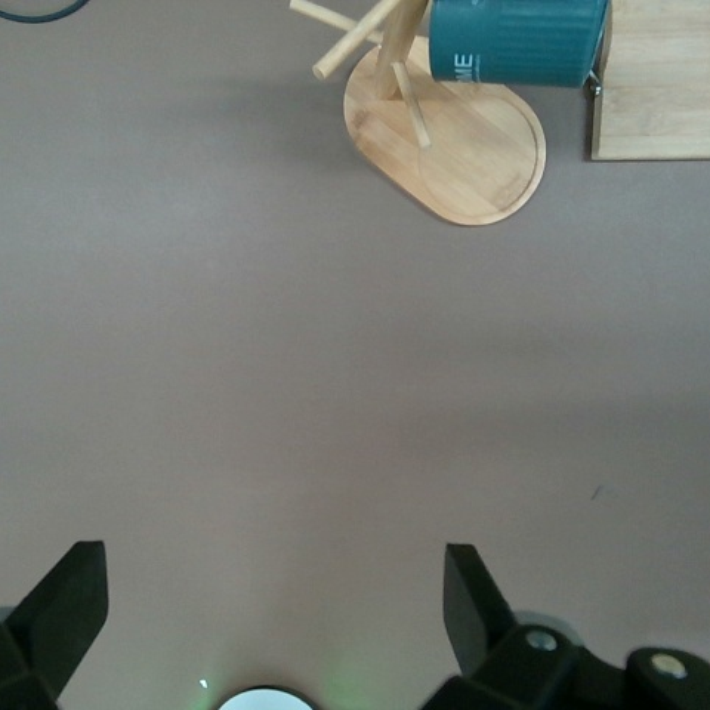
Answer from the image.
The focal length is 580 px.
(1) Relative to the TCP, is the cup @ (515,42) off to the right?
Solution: yes
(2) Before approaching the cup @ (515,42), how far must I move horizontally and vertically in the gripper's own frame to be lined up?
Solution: right 13.6 centimetres; up 24.2 centimetres
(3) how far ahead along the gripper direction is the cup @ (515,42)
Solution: 20.8 centimetres
